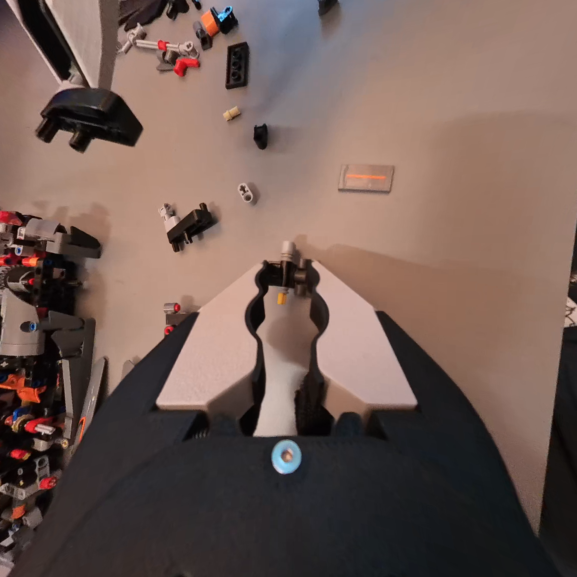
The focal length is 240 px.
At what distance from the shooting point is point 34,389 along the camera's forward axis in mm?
196

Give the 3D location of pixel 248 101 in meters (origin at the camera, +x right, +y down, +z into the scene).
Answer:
(-0.030, -0.140, 0.181)

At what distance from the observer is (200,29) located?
0.621 feet

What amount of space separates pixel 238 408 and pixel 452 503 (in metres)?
0.05

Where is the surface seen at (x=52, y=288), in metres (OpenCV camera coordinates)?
(-0.194, 0.000, 0.199)

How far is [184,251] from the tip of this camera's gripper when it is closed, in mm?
90

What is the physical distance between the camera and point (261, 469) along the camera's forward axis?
0.155 feet

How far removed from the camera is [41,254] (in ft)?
0.66

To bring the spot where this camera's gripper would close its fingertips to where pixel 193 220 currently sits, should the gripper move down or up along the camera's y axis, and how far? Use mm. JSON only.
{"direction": "up", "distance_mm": 32}

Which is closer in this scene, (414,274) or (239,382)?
(239,382)

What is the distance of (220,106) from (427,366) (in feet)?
0.73

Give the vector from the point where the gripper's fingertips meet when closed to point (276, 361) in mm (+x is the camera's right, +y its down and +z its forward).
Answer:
(-8, 65, 14)

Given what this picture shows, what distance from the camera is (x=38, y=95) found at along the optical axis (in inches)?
9.57

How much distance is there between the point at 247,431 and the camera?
0.547 feet

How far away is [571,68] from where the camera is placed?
131 millimetres

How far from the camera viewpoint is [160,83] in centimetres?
20.4

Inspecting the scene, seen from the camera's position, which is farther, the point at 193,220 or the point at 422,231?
the point at 193,220

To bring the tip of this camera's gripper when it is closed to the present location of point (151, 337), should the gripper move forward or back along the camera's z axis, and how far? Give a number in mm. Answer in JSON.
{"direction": "forward", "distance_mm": 41}

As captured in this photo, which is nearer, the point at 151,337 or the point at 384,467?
the point at 384,467

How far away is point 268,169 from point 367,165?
68 mm

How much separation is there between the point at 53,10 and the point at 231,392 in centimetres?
13.5

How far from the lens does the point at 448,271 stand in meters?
0.14

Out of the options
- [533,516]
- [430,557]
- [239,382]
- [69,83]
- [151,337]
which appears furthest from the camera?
[151,337]

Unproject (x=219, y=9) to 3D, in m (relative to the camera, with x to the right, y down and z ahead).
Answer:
(-0.054, -0.221, 0.192)

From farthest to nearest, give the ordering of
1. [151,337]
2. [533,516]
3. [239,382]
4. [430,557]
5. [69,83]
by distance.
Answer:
1. [151,337]
2. [533,516]
3. [69,83]
4. [239,382]
5. [430,557]

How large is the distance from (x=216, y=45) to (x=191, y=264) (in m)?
0.17

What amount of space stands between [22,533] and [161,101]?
0.36m
